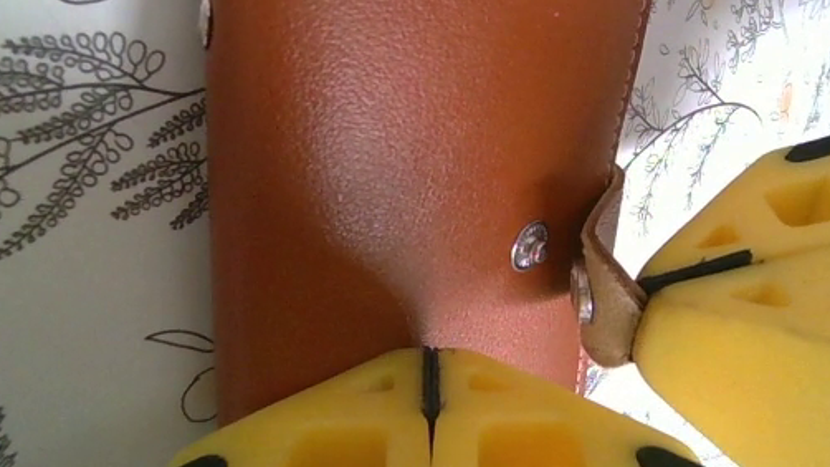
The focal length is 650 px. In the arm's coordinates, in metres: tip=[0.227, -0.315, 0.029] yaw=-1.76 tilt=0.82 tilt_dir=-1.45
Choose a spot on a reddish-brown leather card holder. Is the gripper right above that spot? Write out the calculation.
Reddish-brown leather card holder: pixel (412, 77)
Spot straight below the gripper: (356, 339)
Error right in the image ~ -0.005 m, ignoring height (the point only appears right of the landing spot because of the viewpoint)
Error up in the image ~ 0.045 m
Image right, in the arm's axes = (cos(yaw), sin(yaw)) = (cos(-1.76), sin(-1.76)) = (-0.188, -0.982)
Image up, in the arm's axes = (-sin(yaw), cos(yaw)) = (0.982, -0.188)
Move = error right * image right + error up * image up = -0.005 * (-0.188, -0.982) + 0.045 * (0.982, -0.188) = (0.045, -0.004) m
Goal = tip + move = (0.227, -0.315) + (0.045, -0.004) = (0.272, -0.319) m
Length of the move = sqrt(0.045**2 + (-0.004)**2) = 0.045 m
Lined up (within 0.02 m)? 0.045 >= 0.02, so no
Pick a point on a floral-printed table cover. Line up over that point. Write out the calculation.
Floral-printed table cover: pixel (32, 159)
Spot straight below the gripper: (356, 339)
Error right in the image ~ -0.043 m
Error up in the image ~ 0.039 m
Image right, in the arm's axes = (cos(yaw), sin(yaw)) = (cos(-1.76), sin(-1.76)) = (-0.188, -0.982)
Image up, in the arm's axes = (-sin(yaw), cos(yaw)) = (0.982, -0.188)
Move = error right * image right + error up * image up = -0.043 * (-0.188, -0.982) + 0.039 * (0.982, -0.188) = (0.046, 0.035) m
Goal = tip + move = (0.227, -0.315) + (0.046, 0.035) = (0.273, -0.280) m
Length of the move = sqrt(0.046**2 + 0.035**2) = 0.058 m
Lined up to begin with (within 0.02 m)? 0.058 >= 0.02, so no
